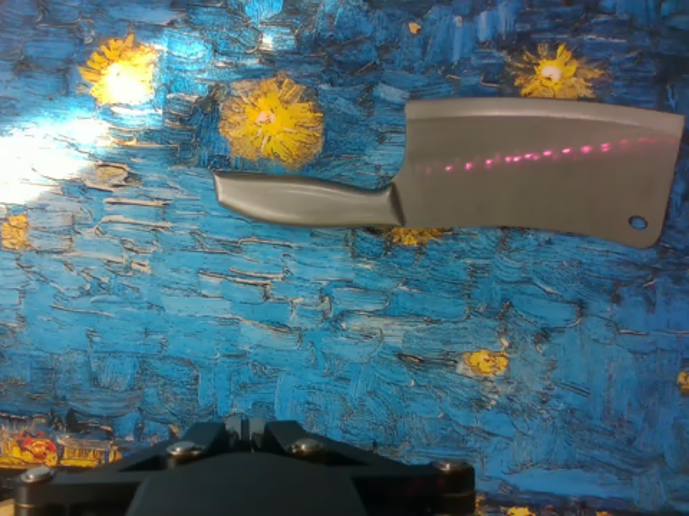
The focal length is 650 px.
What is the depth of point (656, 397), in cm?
41.3
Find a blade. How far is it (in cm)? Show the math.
Location: (559, 165)
Edge pixels: (406, 156), (670, 179)
Span in pixels = √((670 − 406)² + (179 − 156)²) = 265 px
Physical span ≈ 16.5 cm
Depth = focal length × physical span / span in pixels = 650 × 16.5 / 265 = 40.5 cm
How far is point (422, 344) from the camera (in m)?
0.420
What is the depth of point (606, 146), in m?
0.407
